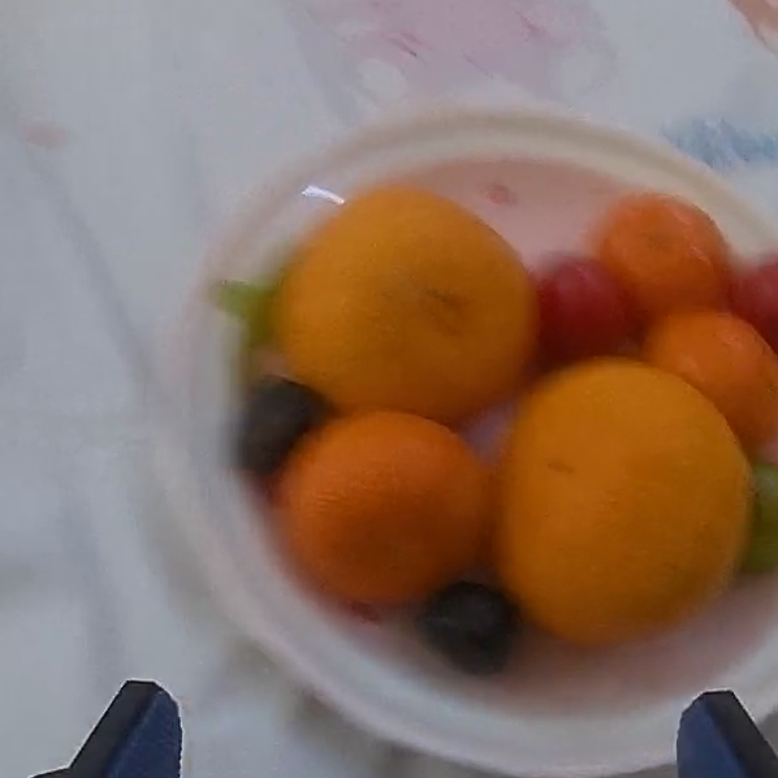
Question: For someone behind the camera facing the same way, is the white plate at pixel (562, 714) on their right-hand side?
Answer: yes

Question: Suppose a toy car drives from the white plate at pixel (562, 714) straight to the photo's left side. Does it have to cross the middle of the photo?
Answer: yes

